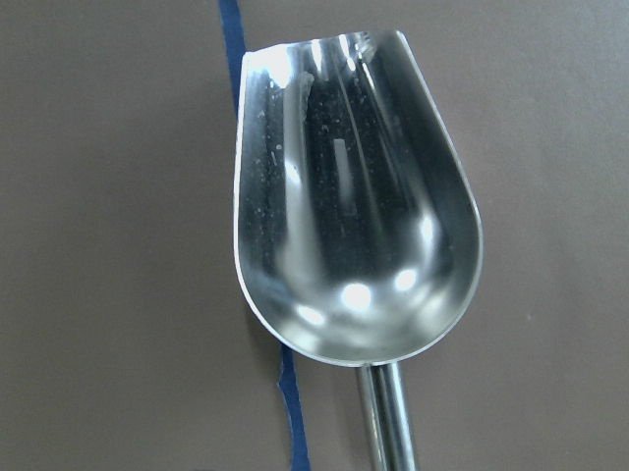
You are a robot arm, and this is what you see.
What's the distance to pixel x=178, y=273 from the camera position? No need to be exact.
22cm
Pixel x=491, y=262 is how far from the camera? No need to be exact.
22cm
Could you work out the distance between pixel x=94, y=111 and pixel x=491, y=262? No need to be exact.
21cm
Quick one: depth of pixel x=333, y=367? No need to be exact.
22cm
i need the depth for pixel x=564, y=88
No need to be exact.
22cm
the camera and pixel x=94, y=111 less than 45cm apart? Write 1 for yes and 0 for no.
1
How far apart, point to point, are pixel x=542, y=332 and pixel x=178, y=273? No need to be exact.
18cm
